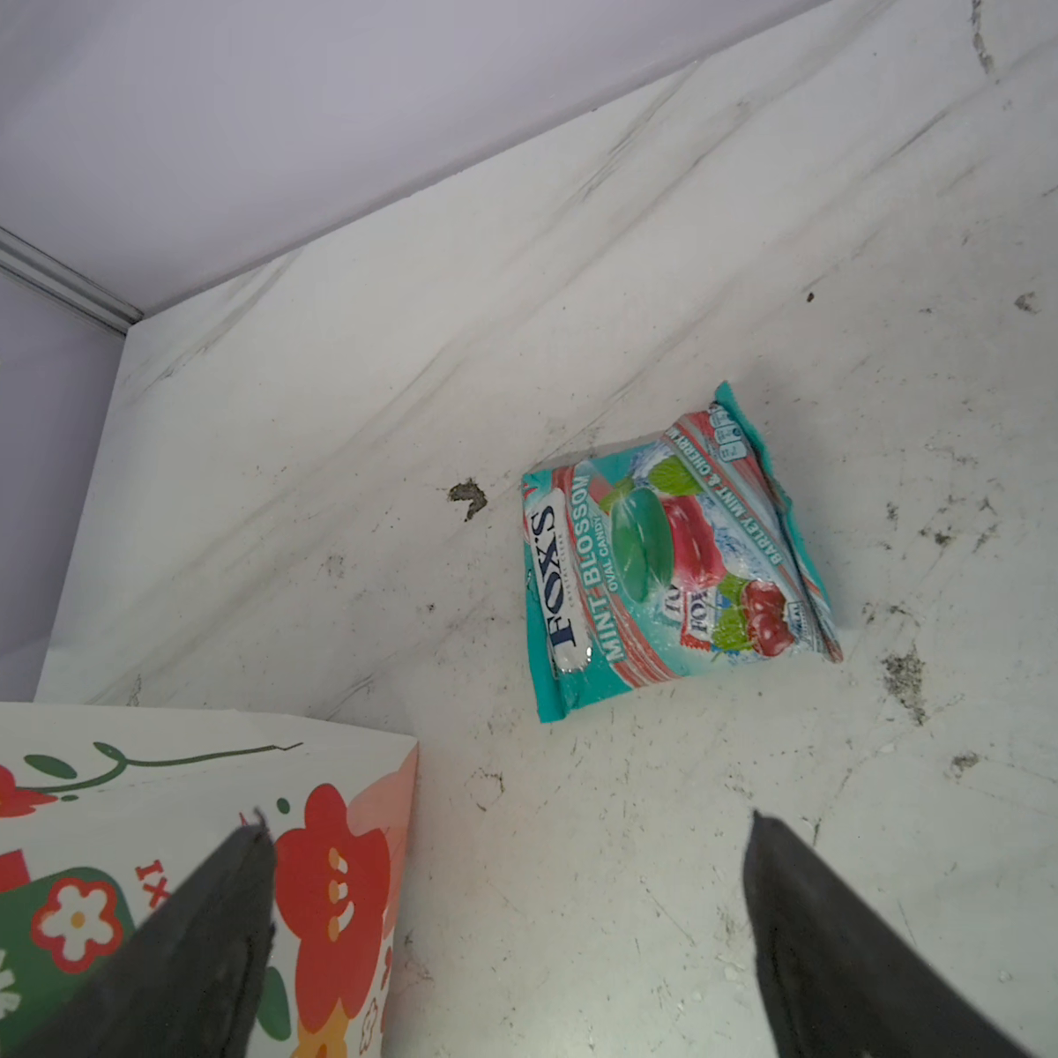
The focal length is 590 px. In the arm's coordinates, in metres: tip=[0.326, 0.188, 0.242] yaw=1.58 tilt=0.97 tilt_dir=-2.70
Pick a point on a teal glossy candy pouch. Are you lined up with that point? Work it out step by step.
Teal glossy candy pouch: at (672, 575)
Spot straight below the gripper: (749, 794)
Offset right in the image: about -0.013 m
Offset up in the image: about 0.088 m
Image right, in the arm's axes = (cos(yaw), sin(yaw)) = (cos(1.58), sin(1.58)) = (-0.009, 1.000)
Image up, in the arm's axes = (-sin(yaw), cos(yaw)) = (-1.000, -0.009)
Move = offset right * image right + offset up * image up = -0.013 * (-0.009, 1.000) + 0.088 * (-1.000, -0.009) = (-0.088, -0.014) m
New position = tip + move = (0.326, 0.188) + (-0.088, -0.014) = (0.238, 0.174) m
Length of the move = sqrt((-0.088)^2 + (-0.014)^2) = 0.089 m
Lined up (within 0.02 m)? 0.089 >= 0.02, so no
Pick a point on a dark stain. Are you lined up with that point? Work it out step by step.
Dark stain: at (466, 490)
Spot straight below the gripper: (749, 794)
Offset right in the image: about -0.153 m
Offset up in the image: about 0.174 m
Image right, in the arm's axes = (cos(yaw), sin(yaw)) = (cos(1.58), sin(1.58)) = (-0.009, 1.000)
Image up, in the arm's axes = (-sin(yaw), cos(yaw)) = (-1.000, -0.009)
Move = offset right * image right + offset up * image up = -0.153 * (-0.009, 1.000) + 0.174 * (-1.000, -0.009) = (-0.173, -0.155) m
New position = tip + move = (0.326, 0.188) + (-0.173, -0.155) = (0.153, 0.033) m
Length of the move = sqrt((-0.173)^2 + (-0.155)^2) = 0.232 m
Lined up (within 0.02 m)? 0.232 >= 0.02, so no
